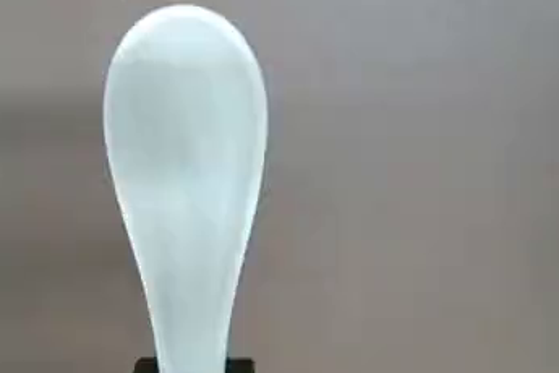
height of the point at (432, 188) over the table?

around 0.0 centimeters

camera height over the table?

around 41.9 centimeters

